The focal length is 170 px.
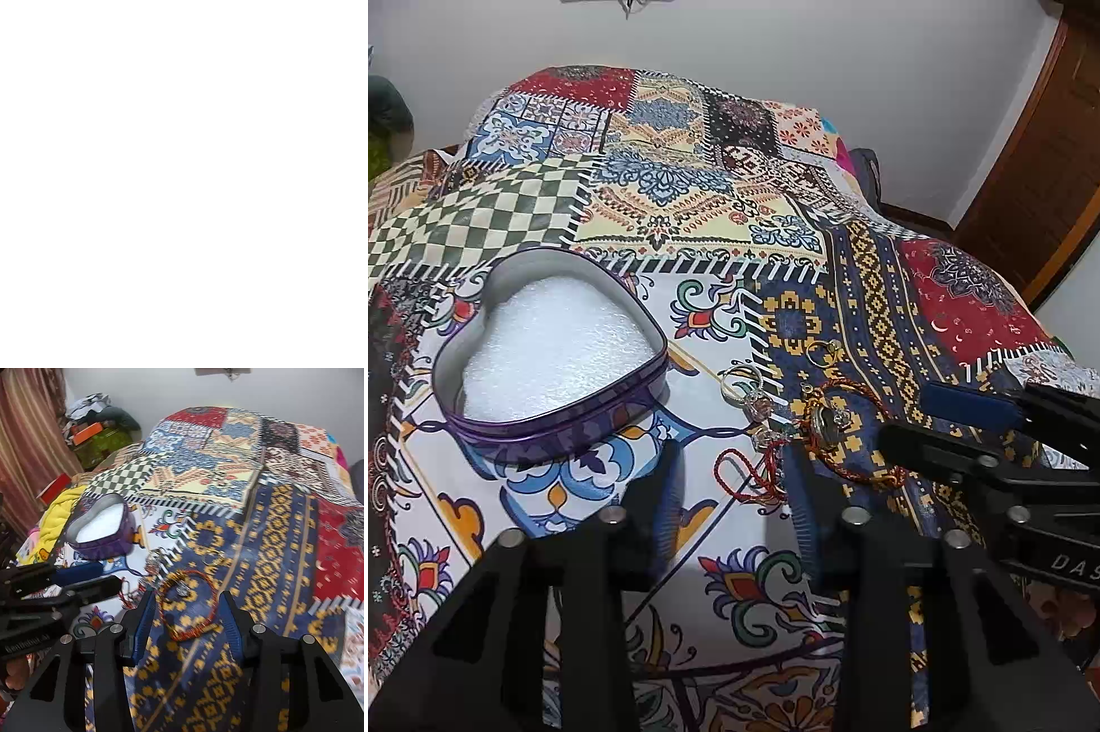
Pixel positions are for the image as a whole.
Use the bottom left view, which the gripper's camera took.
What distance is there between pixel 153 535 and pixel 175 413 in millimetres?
665

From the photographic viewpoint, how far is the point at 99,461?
1.361 meters

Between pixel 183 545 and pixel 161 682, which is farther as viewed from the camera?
pixel 183 545

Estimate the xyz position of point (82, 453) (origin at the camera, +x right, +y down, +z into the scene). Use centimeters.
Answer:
(-98.6, -96.2, 131.1)

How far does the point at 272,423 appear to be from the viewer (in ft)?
1.496

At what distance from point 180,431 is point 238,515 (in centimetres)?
52.3

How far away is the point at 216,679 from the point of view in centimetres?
10.7

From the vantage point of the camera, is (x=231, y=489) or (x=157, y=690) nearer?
(x=157, y=690)

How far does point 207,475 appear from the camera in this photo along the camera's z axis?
9.02 inches

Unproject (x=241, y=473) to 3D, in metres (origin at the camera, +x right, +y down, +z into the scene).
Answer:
(0.089, -0.117, 0.233)

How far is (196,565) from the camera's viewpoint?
181 mm

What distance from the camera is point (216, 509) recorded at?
0.643ft

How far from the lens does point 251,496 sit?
0.613ft

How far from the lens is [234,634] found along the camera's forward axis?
7.8cm

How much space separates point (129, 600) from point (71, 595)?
72mm

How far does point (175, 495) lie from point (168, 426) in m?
0.502

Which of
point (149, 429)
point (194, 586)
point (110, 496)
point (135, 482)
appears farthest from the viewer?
point (149, 429)
